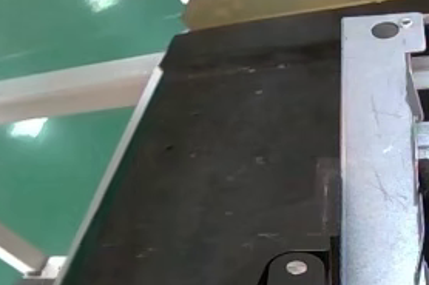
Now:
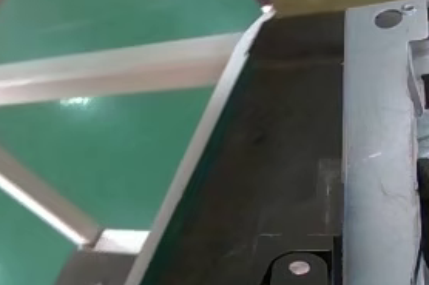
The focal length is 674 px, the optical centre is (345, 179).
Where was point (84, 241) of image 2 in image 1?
[29, 269]
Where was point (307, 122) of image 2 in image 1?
[215, 129]
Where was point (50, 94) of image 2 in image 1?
out of view
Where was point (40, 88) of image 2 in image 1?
out of view
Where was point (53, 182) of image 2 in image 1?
out of view
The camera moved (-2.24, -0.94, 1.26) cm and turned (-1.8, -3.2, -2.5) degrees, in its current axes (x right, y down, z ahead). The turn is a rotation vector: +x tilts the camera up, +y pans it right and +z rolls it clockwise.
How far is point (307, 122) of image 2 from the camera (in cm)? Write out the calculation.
In image 1: (215, 129)
Lens distortion: small
With the camera's turn undone = (215, 129) rotated by (1.8, 3.2, 2.5) degrees = (256, 103)
Shift in x = 256 - 307 = -51 px
Pixels from centre = 256 - 345 = -89 px
Depth = (focal length * move right - pixels from centre * move ahead) / shift = (674 * (-2.24) - (-89) * 1.26) / (-51) = (-1509.76 - (-112.14)) / (-51) = -1397.62 / (-51) = 27.4 cm
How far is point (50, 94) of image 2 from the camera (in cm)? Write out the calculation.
In image 1: out of view, so can't triangulate
Depth by eye: about 60.2 cm
